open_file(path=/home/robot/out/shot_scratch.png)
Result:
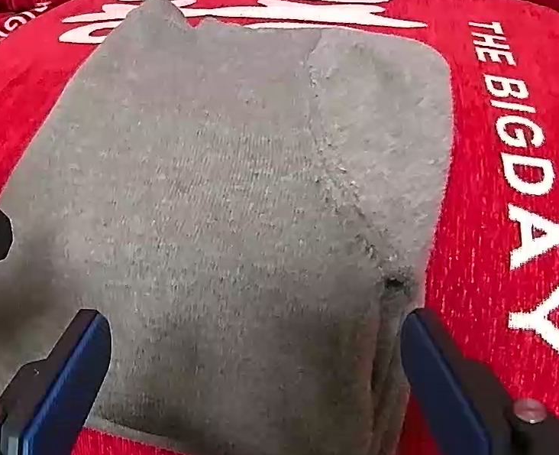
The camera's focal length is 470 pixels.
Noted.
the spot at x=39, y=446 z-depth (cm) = 7.3
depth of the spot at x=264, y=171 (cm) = 19.1
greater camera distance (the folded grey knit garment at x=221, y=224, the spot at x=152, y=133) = spot at x=152, y=133
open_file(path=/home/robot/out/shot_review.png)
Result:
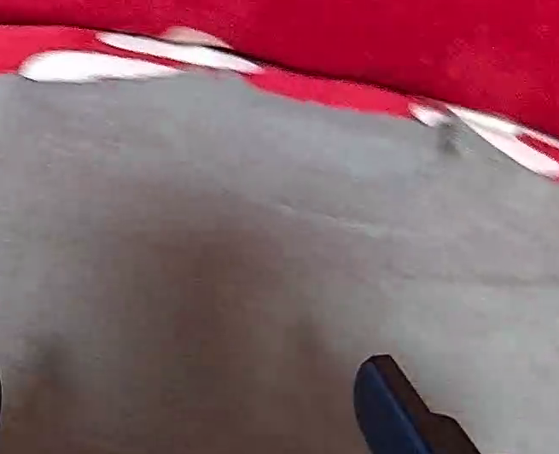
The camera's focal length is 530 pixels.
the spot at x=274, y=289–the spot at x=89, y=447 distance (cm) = 8.3
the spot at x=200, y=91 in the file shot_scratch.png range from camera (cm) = 23.8
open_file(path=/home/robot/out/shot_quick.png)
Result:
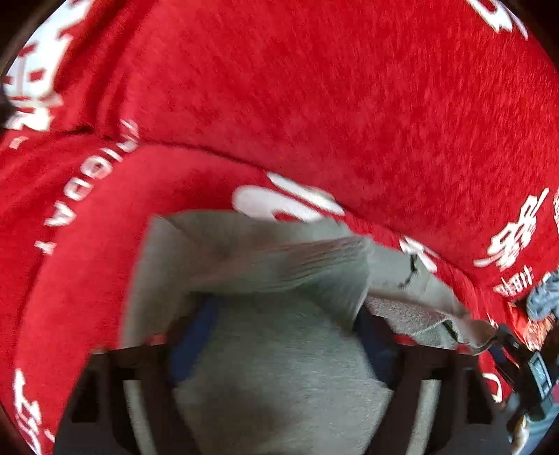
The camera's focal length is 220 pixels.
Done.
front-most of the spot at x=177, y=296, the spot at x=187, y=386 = spot at x=187, y=386
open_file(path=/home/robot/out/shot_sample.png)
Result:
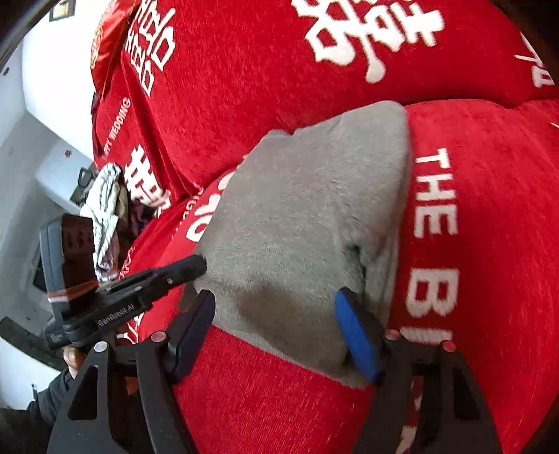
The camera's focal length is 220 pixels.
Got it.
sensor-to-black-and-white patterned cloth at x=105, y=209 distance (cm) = 74.1
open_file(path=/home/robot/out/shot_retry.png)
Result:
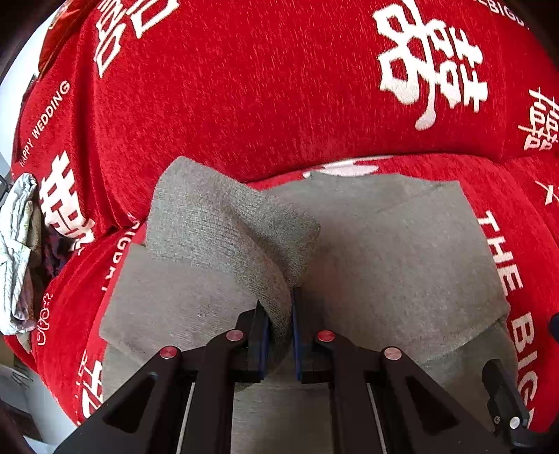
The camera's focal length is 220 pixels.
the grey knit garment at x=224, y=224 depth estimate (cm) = 10.5
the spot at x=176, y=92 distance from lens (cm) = 20.0
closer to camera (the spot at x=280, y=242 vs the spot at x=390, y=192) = spot at x=280, y=242
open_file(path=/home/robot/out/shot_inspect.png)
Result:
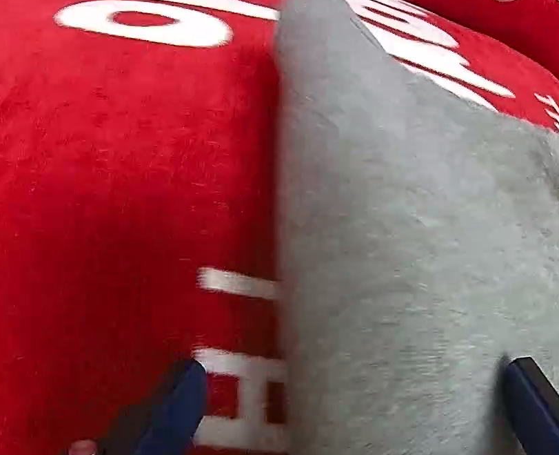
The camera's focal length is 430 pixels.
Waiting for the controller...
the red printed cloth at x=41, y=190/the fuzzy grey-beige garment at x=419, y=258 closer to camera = fuzzy grey-beige garment
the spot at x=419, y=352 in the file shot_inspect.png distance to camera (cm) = 10.1
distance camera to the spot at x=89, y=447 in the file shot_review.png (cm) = 13.4
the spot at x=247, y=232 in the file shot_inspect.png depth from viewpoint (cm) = 16.3
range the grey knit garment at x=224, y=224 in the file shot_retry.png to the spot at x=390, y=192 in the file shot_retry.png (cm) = 18.2
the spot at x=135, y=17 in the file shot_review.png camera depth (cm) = 27.4
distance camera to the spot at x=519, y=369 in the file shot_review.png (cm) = 18.1
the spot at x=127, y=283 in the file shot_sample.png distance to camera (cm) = 19.3
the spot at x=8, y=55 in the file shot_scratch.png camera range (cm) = 41.4
